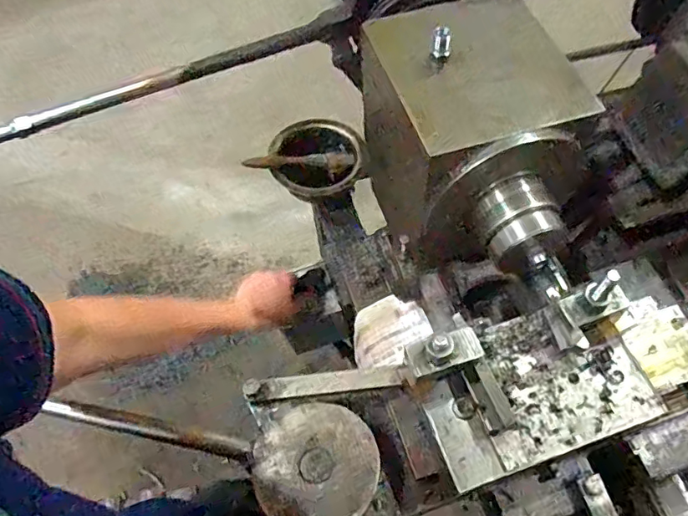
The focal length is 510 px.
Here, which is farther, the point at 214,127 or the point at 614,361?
the point at 214,127

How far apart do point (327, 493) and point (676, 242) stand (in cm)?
46.2

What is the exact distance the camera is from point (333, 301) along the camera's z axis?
28.12 inches

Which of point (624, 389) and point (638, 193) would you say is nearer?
point (624, 389)

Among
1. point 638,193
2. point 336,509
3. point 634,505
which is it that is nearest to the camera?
point 336,509

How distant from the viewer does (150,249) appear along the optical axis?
63.40 inches

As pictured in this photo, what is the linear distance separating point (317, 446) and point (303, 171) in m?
0.42

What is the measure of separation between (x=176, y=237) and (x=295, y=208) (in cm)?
37.7

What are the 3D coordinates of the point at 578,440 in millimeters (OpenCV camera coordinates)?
(176, 137, 368)

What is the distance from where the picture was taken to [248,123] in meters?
1.96

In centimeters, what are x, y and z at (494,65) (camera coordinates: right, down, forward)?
(12.8, -16.2, 43.8)

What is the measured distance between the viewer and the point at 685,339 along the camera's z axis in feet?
1.46

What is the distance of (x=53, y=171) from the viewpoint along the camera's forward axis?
5.866 feet

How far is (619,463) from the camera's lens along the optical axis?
43.2 cm

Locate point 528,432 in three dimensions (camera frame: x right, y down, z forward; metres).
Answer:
(0.140, 0.132, 0.374)

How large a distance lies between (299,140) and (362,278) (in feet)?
0.72

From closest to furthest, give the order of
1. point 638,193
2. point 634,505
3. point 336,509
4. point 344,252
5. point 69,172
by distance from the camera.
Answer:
point 336,509
point 634,505
point 638,193
point 344,252
point 69,172

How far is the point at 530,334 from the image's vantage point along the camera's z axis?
1.358 ft

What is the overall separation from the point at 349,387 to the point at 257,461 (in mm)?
94

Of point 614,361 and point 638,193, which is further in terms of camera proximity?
point 638,193

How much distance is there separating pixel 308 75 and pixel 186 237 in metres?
0.73

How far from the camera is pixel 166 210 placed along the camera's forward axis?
67.36 inches

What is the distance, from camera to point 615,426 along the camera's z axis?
0.37 metres
